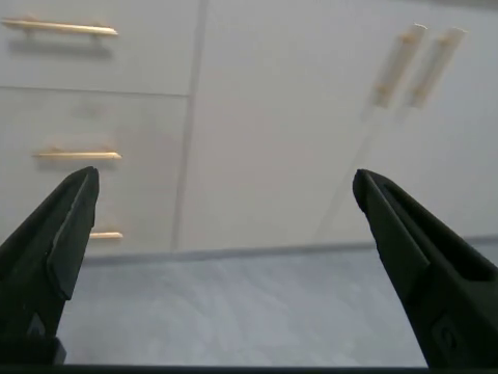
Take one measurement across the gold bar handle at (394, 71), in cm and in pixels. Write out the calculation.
Actual size ≈ 16.9 cm
Opposite edges: (379, 105), (417, 24)
Size in the image = √((417 − 379)² + (105 − 24)²) = 89 px
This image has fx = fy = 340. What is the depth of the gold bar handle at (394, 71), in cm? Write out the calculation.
Distance = focal length × actual size ÷ size in the image = 340 × 16.9 ÷ 89 = 64.6 cm
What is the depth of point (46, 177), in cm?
71.6
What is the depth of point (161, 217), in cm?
87.5
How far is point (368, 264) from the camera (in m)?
1.076
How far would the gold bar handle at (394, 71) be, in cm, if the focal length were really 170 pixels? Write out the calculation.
Distance = focal length × actual size ÷ size in the image = 170 × 16.9 ÷ 89 = 32.3 cm
